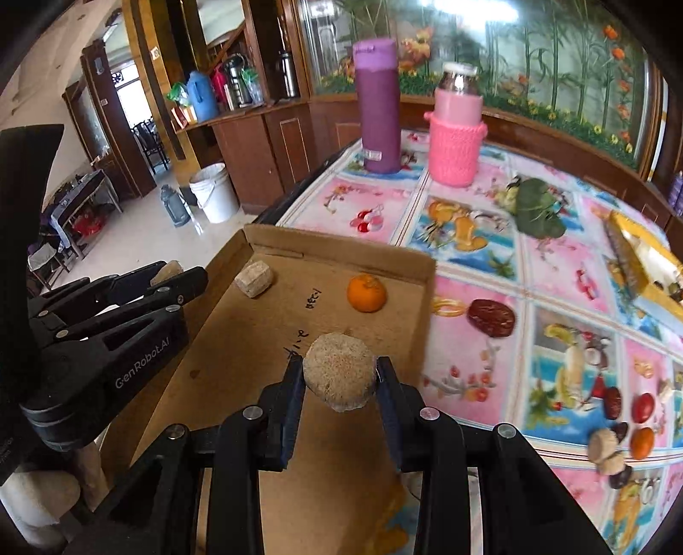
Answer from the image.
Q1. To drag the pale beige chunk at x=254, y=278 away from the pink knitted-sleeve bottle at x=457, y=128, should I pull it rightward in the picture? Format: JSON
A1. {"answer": "no"}

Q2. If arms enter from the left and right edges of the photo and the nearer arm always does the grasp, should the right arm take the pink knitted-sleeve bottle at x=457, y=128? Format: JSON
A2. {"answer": "yes"}

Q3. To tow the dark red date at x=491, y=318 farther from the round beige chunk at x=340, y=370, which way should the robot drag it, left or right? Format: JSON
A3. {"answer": "right"}

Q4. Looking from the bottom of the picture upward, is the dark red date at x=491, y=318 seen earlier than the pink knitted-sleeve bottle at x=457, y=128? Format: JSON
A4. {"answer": "yes"}

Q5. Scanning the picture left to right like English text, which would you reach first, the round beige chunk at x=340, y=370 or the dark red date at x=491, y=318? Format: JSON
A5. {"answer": "the round beige chunk"}

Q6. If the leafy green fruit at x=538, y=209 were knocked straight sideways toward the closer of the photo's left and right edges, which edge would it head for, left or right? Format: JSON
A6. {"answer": "right"}

